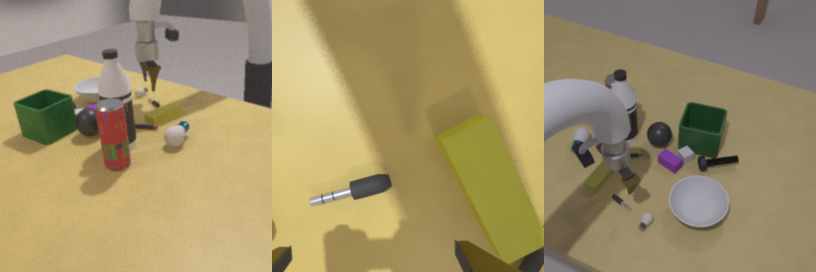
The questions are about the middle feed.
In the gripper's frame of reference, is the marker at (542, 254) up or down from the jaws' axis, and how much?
You need 33 millimetres down.

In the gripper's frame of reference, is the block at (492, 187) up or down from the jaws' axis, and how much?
You need 19 millimetres up.

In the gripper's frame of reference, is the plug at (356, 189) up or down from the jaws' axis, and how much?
You need 15 millimetres up.

